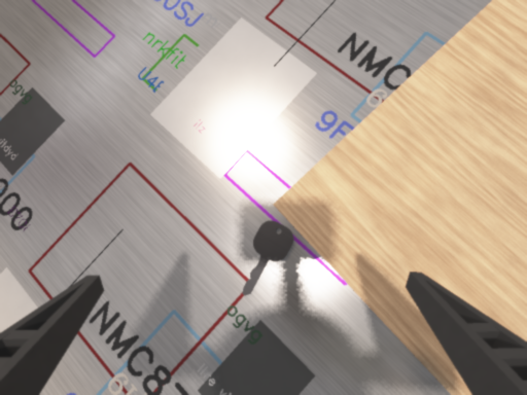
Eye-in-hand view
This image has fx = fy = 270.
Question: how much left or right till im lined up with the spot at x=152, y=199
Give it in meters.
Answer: Left: 0.080 meters

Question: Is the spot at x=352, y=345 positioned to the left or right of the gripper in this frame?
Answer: Right

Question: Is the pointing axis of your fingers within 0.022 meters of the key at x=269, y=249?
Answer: No

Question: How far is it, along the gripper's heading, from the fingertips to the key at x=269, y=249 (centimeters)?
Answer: 8.0 centimeters

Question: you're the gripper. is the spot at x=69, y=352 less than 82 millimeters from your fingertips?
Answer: No

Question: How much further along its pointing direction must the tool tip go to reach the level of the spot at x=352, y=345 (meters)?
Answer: 0.043 meters

